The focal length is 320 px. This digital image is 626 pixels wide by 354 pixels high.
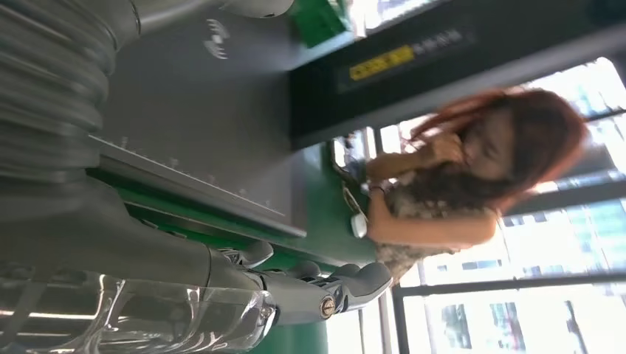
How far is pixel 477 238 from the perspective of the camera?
604 millimetres

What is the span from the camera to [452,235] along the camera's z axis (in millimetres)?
612

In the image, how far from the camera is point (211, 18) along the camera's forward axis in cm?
35.7

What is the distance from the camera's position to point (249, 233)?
36.9 cm

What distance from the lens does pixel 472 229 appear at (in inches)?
23.75

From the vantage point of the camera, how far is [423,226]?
623mm

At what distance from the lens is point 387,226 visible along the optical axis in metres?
0.636
